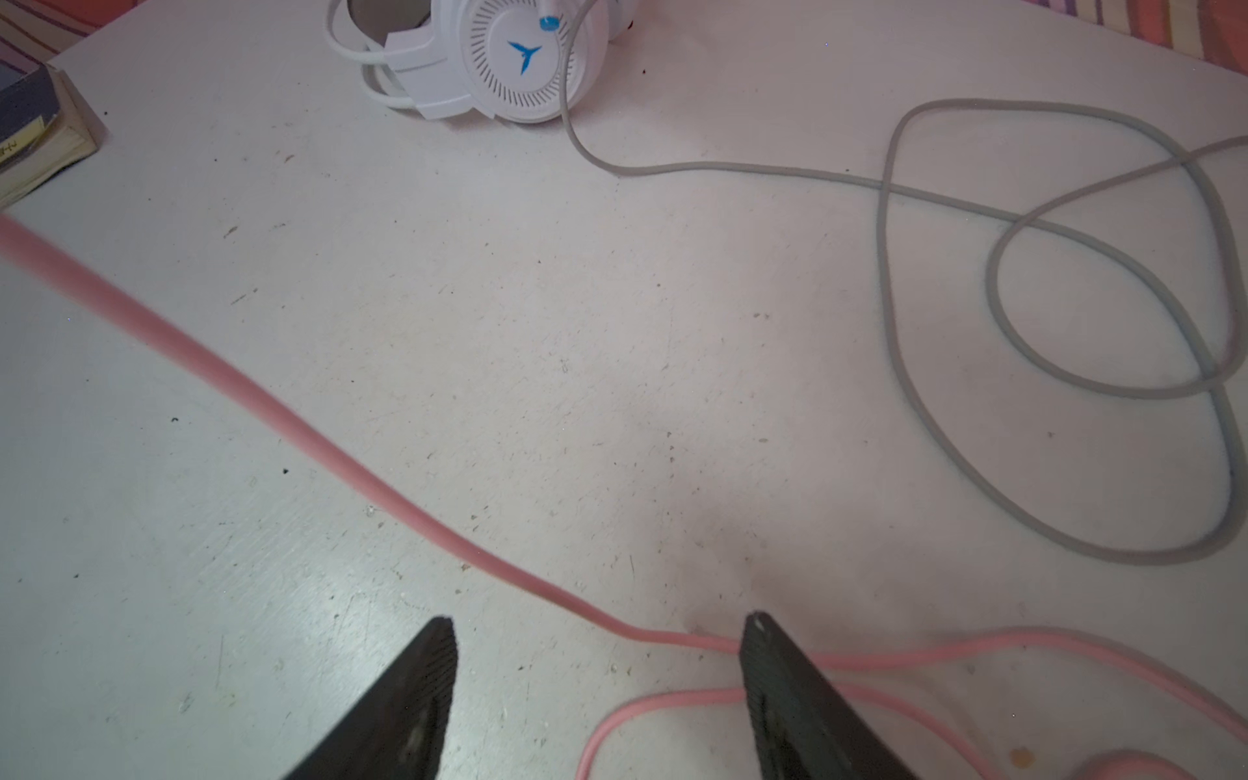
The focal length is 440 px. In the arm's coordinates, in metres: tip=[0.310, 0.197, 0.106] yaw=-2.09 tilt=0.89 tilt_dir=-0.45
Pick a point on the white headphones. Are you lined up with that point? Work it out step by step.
White headphones: at (470, 55)
Going straight down, the gripper lands at: (615, 618)
Offset right in the image ~ -0.071 m
Offset up in the image ~ 0.265 m
Image right, in the arm's axes = (cos(yaw), sin(yaw)) = (cos(-2.09), sin(-2.09)) = (-0.496, -0.868)
Image up, in the arm's axes = (-sin(yaw), cos(yaw)) = (0.868, -0.496)
Move = offset right * image right + offset up * image up = -0.071 * (-0.496, -0.868) + 0.265 * (0.868, -0.496) = (0.265, -0.070) m
New position = tip + move = (0.310, 0.197) + (0.265, -0.070) = (0.575, 0.127) m
Length of the move = sqrt(0.265**2 + (-0.070)**2) = 0.274 m
Lined up (within 0.02 m)? 0.274 >= 0.02, so no
